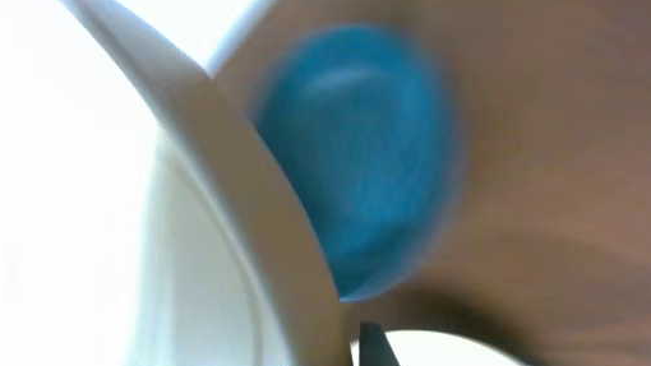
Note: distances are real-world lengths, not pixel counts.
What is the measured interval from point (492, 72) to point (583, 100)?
0.062 m

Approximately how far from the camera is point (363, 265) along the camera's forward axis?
322 millimetres

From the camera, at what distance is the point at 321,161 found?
1.214ft

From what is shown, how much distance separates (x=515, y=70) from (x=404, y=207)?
0.121 m

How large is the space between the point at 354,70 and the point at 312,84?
0.151 feet

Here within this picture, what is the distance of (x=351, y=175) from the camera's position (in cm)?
35.0

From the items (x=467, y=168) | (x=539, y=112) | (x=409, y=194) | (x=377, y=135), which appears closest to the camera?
(x=539, y=112)

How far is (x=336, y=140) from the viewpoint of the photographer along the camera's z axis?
36.3 cm

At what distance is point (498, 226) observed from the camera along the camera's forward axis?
268 millimetres

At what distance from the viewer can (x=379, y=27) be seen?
1.155 ft

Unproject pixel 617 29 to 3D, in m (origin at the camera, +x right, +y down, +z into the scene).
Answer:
(0.167, -0.088, 0.234)

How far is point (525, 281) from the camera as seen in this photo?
0.830 feet

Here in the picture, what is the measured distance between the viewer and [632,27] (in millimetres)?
229

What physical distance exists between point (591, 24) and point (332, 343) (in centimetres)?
25.9

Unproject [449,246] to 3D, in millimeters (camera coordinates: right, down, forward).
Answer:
(88, 45, 289)

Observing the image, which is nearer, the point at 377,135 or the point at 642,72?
the point at 642,72

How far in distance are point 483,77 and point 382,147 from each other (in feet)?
0.297

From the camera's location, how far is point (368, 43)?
0.332 metres

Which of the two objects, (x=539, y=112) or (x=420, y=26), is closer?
(x=539, y=112)

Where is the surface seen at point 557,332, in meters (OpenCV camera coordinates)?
(0.137, 0.089, 0.238)

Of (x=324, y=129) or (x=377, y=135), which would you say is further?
(x=324, y=129)

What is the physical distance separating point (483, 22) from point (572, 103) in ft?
0.287

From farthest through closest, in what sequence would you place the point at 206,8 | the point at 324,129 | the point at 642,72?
1. the point at 206,8
2. the point at 324,129
3. the point at 642,72
